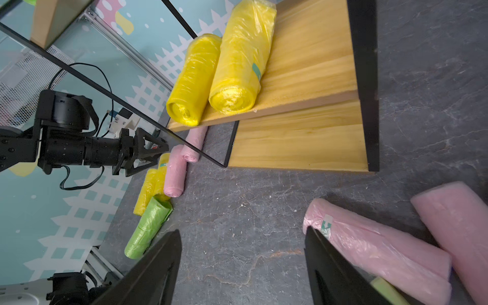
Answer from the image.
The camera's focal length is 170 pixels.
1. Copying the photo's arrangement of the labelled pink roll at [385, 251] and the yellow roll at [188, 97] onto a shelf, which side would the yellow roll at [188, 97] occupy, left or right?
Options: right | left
left
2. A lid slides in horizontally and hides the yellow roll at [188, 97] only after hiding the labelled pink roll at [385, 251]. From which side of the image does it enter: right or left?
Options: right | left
right
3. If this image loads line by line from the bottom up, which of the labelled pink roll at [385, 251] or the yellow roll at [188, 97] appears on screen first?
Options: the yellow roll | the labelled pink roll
the labelled pink roll
